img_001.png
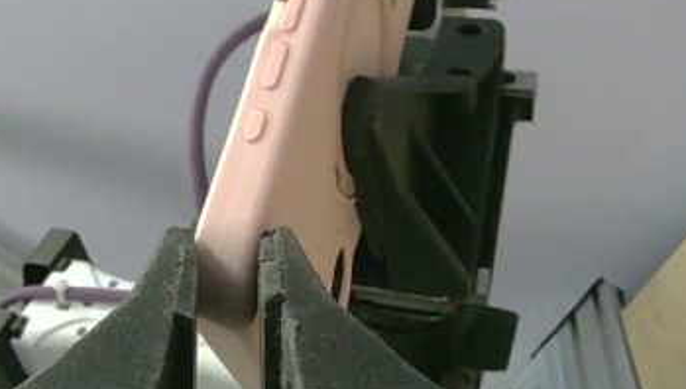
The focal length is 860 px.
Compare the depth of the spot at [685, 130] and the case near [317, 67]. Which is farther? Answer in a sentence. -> That would be the spot at [685, 130].
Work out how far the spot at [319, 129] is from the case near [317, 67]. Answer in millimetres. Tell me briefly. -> Approximately 13 millimetres.
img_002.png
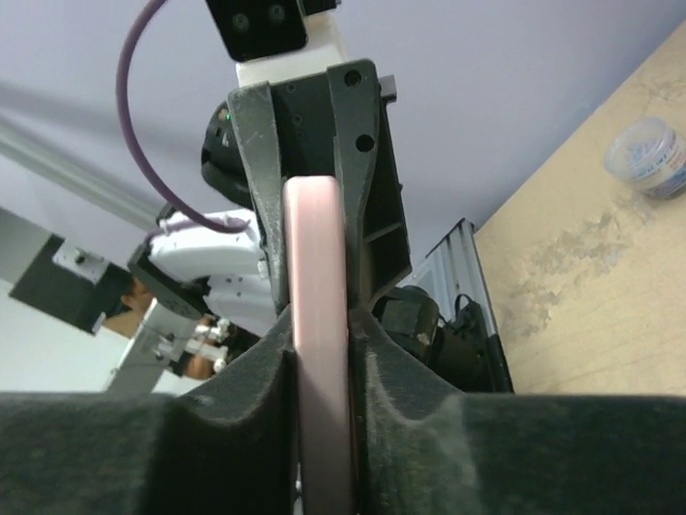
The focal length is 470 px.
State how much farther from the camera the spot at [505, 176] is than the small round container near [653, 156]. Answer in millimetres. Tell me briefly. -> 292 millimetres.
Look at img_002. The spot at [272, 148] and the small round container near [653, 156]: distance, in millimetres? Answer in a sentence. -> They're about 362 millimetres apart.
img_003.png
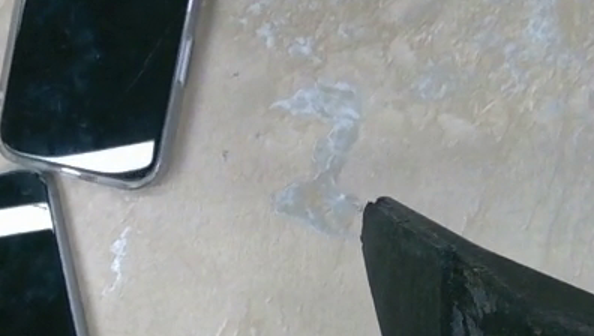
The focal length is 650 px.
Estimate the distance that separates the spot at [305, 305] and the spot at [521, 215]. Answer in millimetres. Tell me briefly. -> Roughly 84 millimetres in a straight line.
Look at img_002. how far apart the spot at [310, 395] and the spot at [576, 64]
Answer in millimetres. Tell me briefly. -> approx 648 millimetres
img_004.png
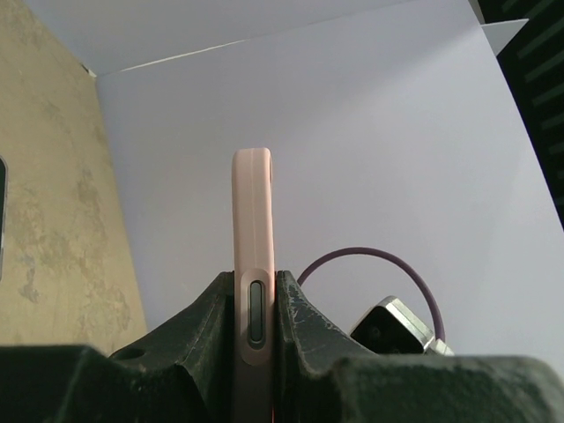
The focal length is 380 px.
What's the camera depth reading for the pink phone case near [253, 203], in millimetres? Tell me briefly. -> Around 112 millimetres.
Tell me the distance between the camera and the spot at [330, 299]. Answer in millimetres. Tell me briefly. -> Approximately 804 millimetres.
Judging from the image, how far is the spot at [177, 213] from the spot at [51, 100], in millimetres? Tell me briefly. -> Roughly 324 millimetres in a straight line.
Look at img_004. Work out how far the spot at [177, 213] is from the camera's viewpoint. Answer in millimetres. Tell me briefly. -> 823 millimetres or so.
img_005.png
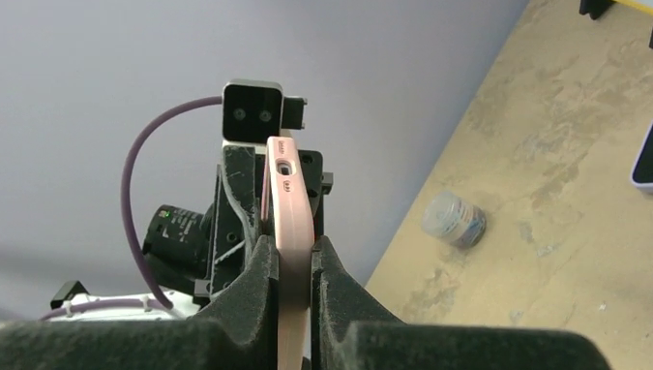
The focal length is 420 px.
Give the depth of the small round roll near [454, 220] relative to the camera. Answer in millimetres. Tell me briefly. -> Estimated at 504 millimetres.
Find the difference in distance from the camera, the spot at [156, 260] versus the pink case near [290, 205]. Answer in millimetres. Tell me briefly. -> Around 187 millimetres deeper.
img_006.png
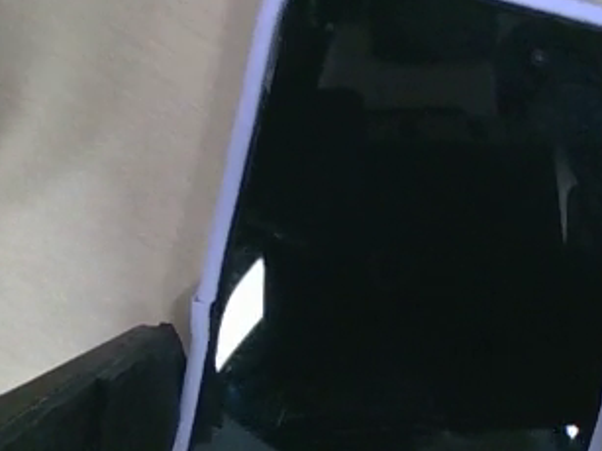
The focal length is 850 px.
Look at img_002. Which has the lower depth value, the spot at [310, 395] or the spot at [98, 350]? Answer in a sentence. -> The spot at [310, 395] is closer.
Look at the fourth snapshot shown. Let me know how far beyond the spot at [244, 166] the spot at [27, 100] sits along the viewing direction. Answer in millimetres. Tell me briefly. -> by 406 millimetres
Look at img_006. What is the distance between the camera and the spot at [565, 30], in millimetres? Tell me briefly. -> Around 136 millimetres.
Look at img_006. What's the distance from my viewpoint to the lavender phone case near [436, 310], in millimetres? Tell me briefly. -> About 151 millimetres from the camera.
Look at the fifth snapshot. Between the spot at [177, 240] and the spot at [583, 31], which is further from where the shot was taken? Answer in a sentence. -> The more distant is the spot at [583, 31].
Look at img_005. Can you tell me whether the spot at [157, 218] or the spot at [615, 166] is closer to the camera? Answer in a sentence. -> The spot at [157, 218] is in front.
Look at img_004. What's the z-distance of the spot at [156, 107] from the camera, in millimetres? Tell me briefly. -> 859 millimetres or so.
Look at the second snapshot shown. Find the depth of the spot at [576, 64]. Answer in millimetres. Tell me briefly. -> 600 millimetres.
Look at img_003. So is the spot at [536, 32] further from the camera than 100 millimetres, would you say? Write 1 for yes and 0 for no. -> 1
